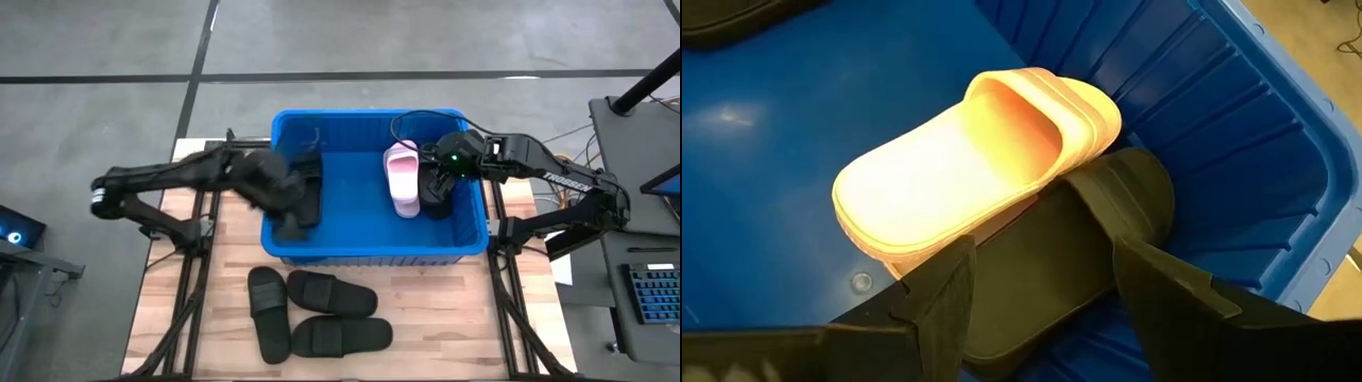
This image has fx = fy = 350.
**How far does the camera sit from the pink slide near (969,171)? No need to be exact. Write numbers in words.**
Ten inches

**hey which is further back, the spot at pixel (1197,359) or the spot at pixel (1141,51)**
The spot at pixel (1141,51)

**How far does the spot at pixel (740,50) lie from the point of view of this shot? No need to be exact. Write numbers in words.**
Thirteen inches

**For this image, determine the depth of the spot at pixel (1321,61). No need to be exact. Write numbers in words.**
Sixty-seven inches

